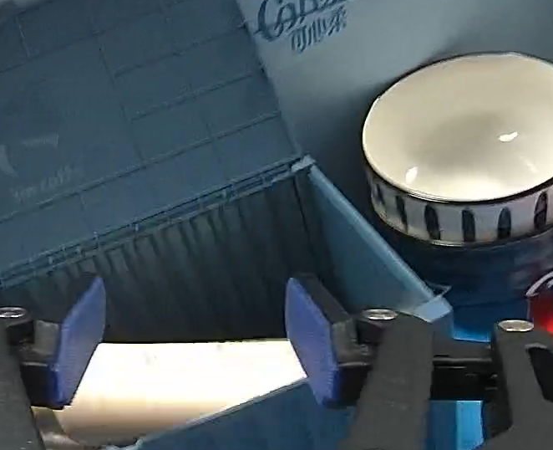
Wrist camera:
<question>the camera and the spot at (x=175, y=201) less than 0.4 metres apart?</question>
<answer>yes</answer>
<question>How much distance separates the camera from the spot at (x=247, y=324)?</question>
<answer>roughly 27.8 centimetres</answer>
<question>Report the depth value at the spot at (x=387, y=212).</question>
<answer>roughly 27.3 centimetres</answer>
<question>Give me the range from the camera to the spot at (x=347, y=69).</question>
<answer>roughly 29.9 centimetres</answer>
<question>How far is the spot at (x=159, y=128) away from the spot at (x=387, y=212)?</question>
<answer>roughly 10.5 centimetres</answer>
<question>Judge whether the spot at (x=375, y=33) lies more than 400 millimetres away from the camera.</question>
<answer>no</answer>
